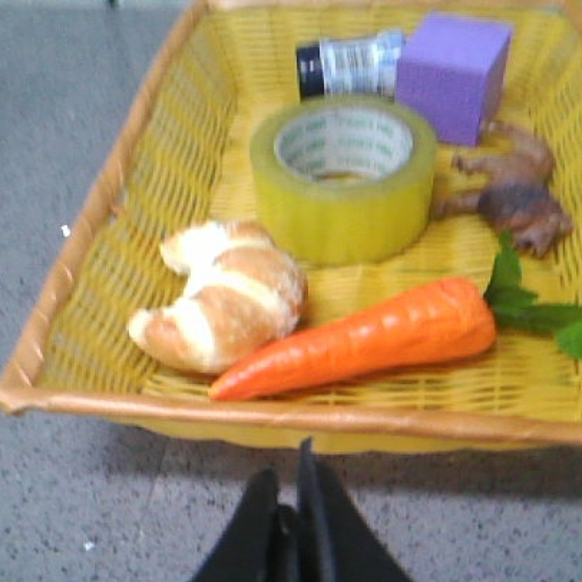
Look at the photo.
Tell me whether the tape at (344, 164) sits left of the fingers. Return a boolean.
false
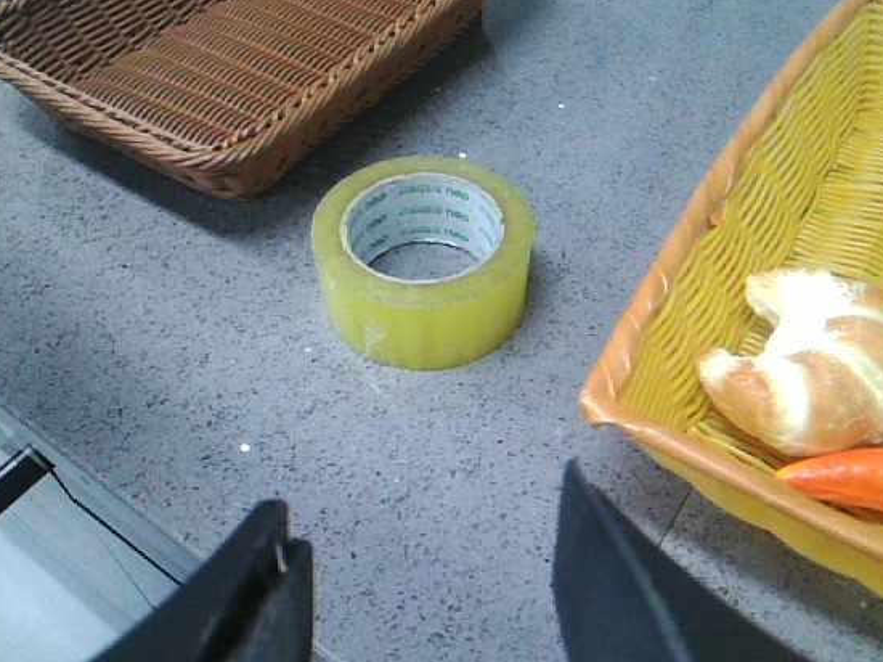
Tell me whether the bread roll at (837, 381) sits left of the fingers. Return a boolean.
false
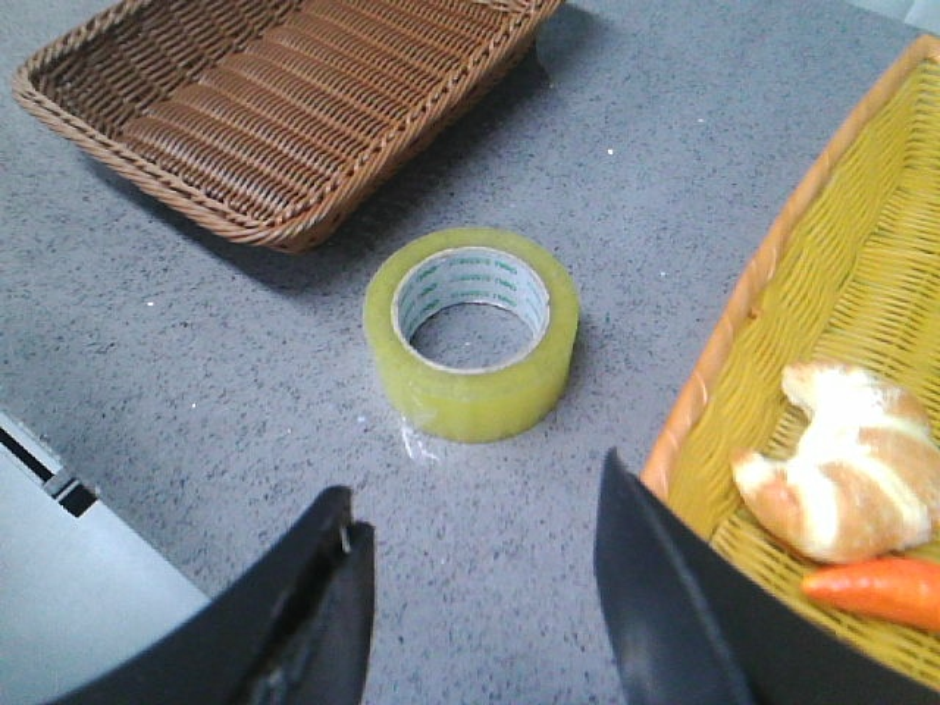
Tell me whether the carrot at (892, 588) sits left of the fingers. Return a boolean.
false
